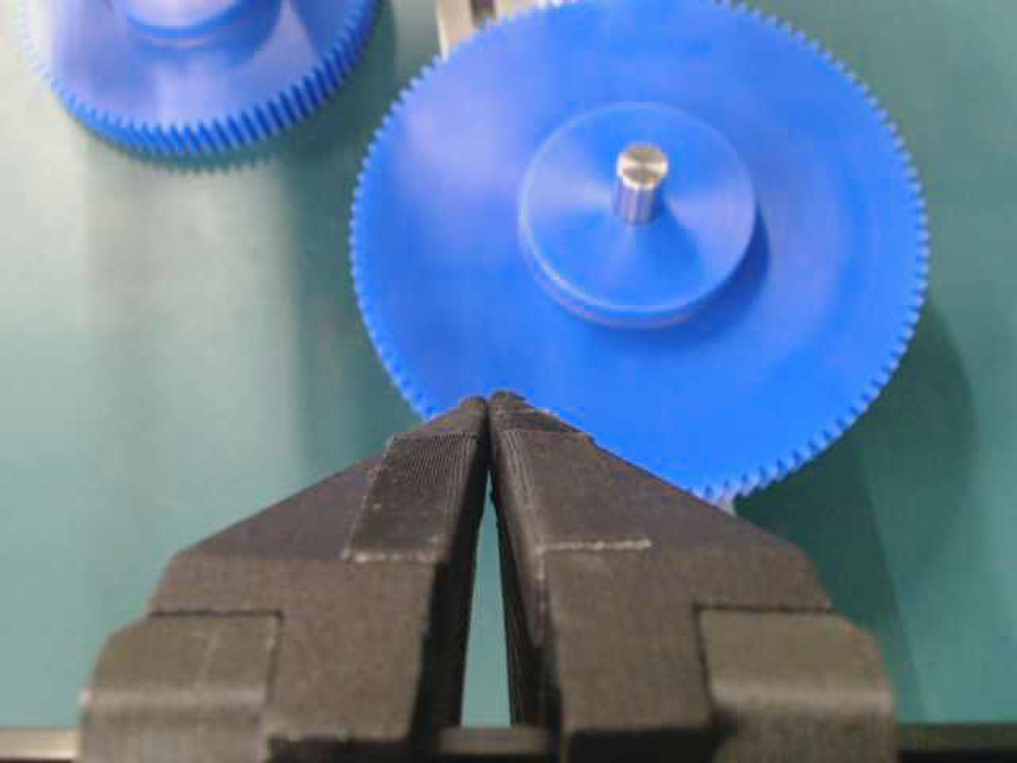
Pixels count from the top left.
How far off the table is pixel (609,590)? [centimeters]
It's 22.8 cm up.
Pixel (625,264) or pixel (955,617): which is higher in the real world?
It's pixel (625,264).
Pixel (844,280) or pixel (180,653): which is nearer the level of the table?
Pixel (844,280) is lower.
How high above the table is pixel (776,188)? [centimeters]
It's 5.3 cm up.
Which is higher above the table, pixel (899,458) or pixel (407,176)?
It's pixel (407,176).
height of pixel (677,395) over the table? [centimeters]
Its height is 5.2 cm.
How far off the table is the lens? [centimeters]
It's 29.7 cm up.
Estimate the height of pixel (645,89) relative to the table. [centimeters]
Its height is 5.3 cm.
